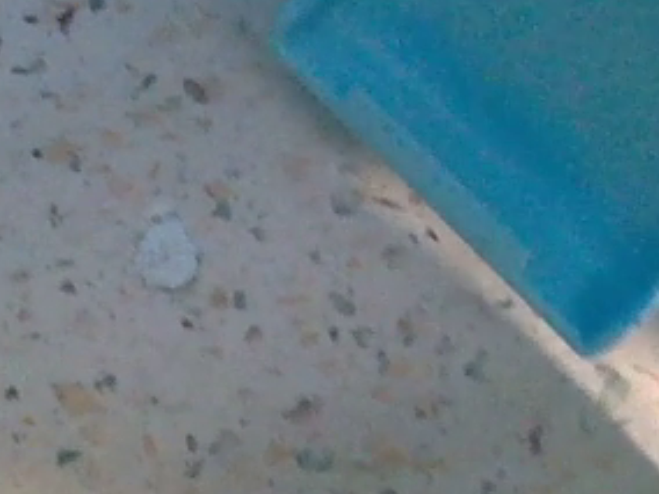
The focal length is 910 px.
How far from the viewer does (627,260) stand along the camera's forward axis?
3.49 inches

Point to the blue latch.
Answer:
[539,96]

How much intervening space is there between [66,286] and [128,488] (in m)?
0.023

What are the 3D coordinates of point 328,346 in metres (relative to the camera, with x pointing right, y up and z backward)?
(0.000, -0.011, -0.100)

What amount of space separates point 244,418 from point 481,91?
4.2 centimetres

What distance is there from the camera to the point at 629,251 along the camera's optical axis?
0.088m

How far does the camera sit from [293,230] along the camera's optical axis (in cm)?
10.3

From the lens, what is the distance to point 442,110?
93 millimetres

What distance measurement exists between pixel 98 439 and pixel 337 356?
2.7 cm

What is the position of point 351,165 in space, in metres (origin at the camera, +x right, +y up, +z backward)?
(0.002, 0.009, -0.104)

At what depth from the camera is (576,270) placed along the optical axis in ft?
0.296

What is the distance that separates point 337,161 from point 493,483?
0.127 feet

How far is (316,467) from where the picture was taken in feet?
0.320

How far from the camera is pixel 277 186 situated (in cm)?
10.3

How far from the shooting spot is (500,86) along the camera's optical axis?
0.088 metres
